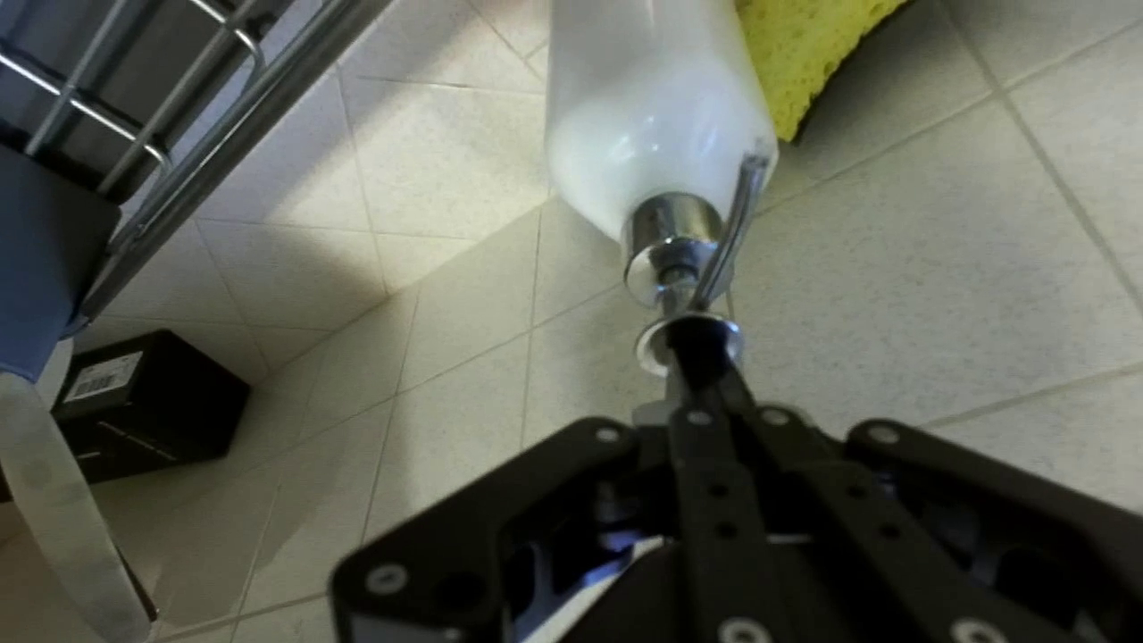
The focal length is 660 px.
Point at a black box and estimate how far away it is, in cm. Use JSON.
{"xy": [153, 405], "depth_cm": 47.3}
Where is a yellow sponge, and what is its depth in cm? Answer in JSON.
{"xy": [807, 53], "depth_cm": 24.1}
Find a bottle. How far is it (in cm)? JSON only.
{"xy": [655, 115], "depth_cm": 18.5}
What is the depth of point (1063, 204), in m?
0.192
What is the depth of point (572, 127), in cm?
19.5
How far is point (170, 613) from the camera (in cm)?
44.5
